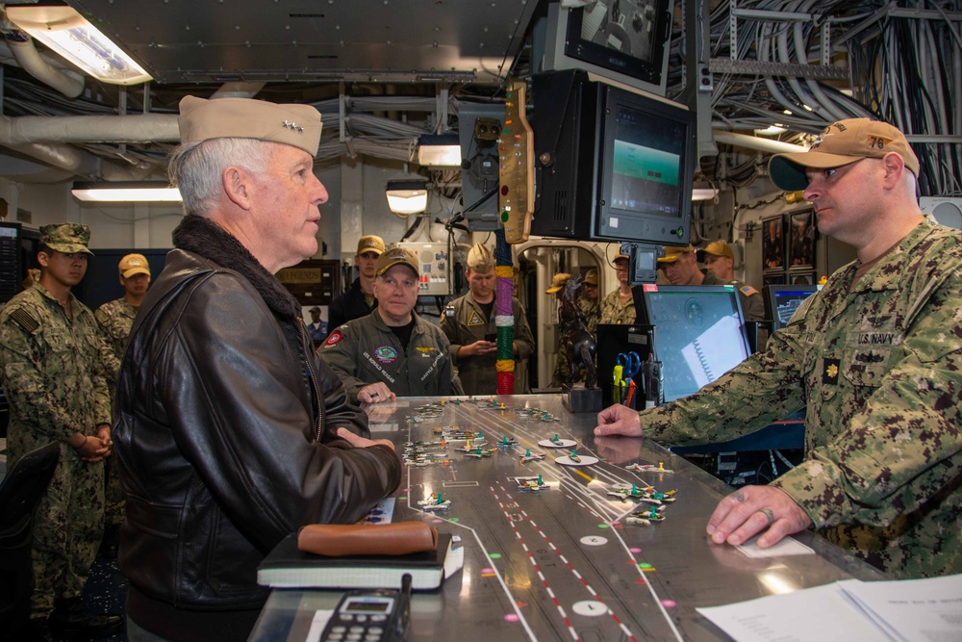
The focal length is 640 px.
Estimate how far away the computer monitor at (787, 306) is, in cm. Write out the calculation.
Opposite edges: (766, 287), (820, 286)
Actual size ≈ 27.8 cm
Size in pixels = sqrt((820 - 766)^2 + (287 - 286)^2) = 54 px
Distance from the camera = focal length * actual size / size in pixels = 640 * 27.8 / 54 = 329.5 cm
